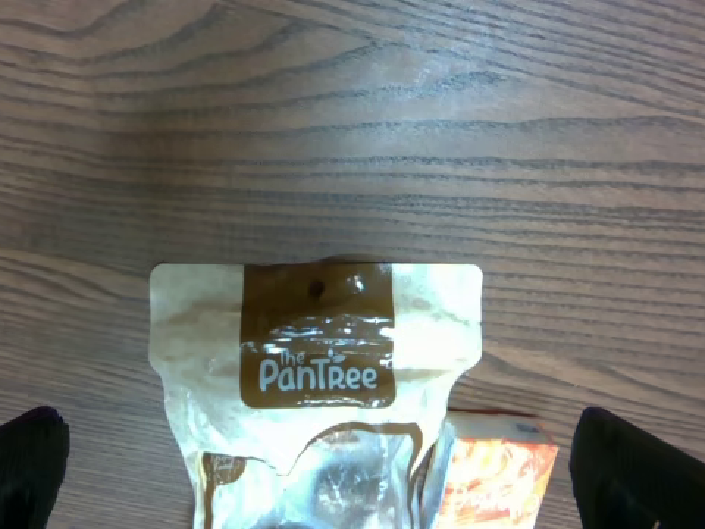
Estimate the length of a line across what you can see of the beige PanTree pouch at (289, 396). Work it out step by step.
Actual size ≈ 13.4 cm
Opposite edges: (165, 396), (447, 396)
Size in the image = 447 − 165 = 282 px
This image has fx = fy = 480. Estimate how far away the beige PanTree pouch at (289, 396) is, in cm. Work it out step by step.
Distance = focal length × actual size / size in the image = 480 × 13.4 / 282 = 22.8 cm
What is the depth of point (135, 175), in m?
0.210
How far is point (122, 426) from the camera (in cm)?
24.9
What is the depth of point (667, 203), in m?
0.216
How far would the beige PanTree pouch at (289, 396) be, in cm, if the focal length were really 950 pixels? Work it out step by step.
Distance = focal length × actual size / size in the image = 950 × 13.4 / 282 = 45.1 cm
